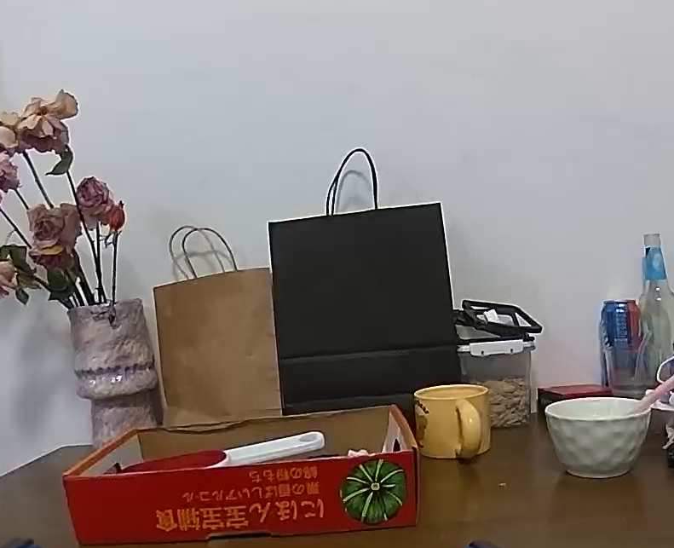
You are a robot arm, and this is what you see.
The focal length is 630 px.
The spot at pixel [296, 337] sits 905 millimeters from the camera.
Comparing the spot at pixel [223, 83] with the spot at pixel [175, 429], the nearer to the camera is the spot at pixel [175, 429].
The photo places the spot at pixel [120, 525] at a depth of 527 millimeters.
